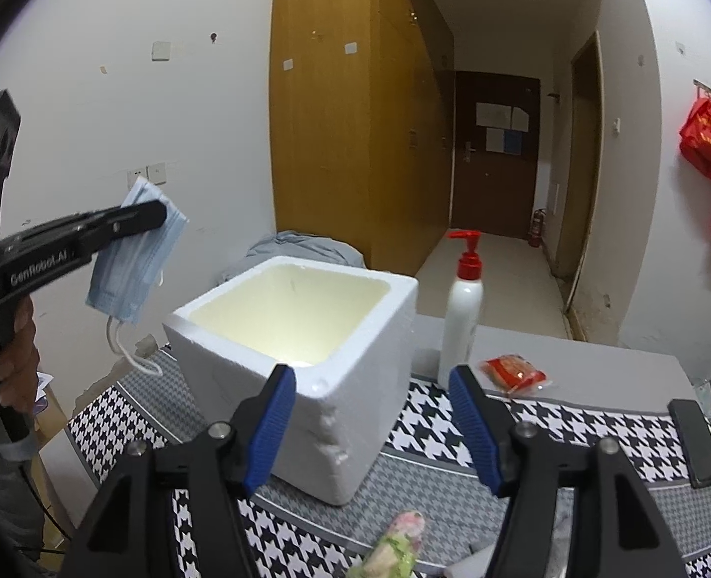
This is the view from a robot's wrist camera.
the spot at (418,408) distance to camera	1.1 ft
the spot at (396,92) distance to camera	4.7 ft
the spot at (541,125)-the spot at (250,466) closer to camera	the spot at (250,466)
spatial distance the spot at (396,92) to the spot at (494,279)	5.6 ft
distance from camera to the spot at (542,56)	7.5 ft
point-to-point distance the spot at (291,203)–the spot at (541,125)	10.2 ft
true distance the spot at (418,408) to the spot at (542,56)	13.3 ft
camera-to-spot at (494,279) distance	7.9 ft
